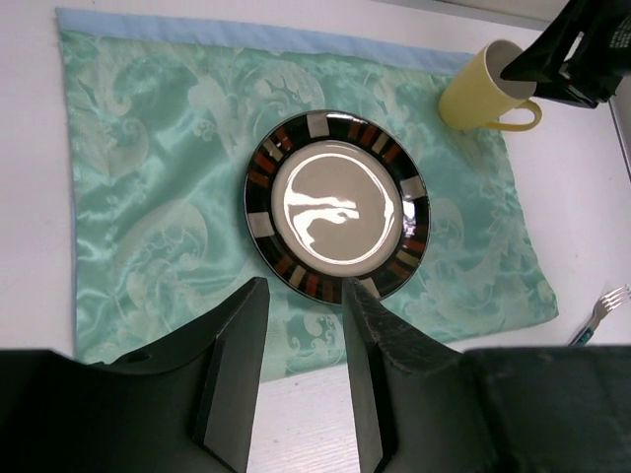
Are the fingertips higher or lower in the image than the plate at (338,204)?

lower

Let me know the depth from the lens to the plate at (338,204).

approx. 43.6 centimetres

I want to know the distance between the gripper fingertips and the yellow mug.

approx. 41.5 centimetres

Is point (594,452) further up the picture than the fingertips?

no

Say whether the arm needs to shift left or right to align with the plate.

right

